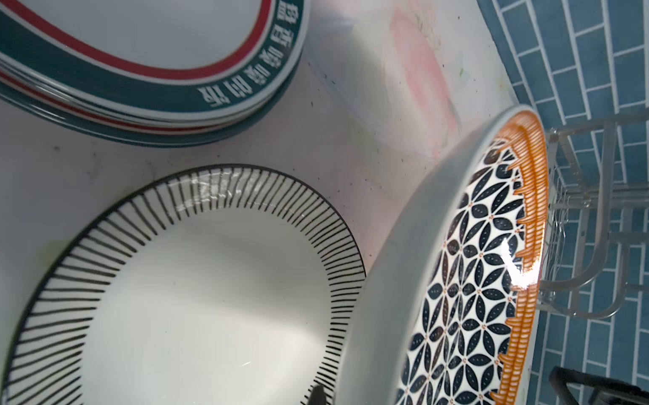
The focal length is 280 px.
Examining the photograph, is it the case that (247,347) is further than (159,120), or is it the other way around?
(247,347)

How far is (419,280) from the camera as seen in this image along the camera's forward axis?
70mm

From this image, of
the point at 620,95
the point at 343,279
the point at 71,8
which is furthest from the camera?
the point at 620,95

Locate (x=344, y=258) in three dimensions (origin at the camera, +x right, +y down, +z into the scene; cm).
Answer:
(1.6, 4.3, 22.1)

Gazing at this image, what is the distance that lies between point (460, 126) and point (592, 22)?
0.856ft

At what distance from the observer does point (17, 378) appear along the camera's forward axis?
0.353 ft

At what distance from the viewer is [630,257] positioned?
631mm

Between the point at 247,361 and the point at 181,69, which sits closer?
the point at 181,69

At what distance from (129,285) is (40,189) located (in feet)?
0.192

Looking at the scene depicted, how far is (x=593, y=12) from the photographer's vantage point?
1.388 feet

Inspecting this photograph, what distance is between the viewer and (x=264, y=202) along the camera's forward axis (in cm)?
18.7

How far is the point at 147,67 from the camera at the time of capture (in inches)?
5.54

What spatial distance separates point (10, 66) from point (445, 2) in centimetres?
43.0

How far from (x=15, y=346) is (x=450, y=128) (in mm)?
428

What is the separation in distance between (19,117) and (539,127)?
258 millimetres

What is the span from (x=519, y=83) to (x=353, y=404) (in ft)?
2.219

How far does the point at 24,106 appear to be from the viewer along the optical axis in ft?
0.394

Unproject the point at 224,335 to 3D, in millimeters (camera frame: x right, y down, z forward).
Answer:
(-63, 80, 179)

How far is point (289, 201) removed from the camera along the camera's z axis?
0.192m

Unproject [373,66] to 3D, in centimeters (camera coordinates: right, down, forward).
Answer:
(4.9, -12.6, 29.4)

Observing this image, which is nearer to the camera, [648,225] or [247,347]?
[247,347]

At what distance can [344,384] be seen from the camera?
7.1 centimetres

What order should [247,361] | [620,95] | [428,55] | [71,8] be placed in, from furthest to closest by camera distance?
[620,95]
[428,55]
[247,361]
[71,8]
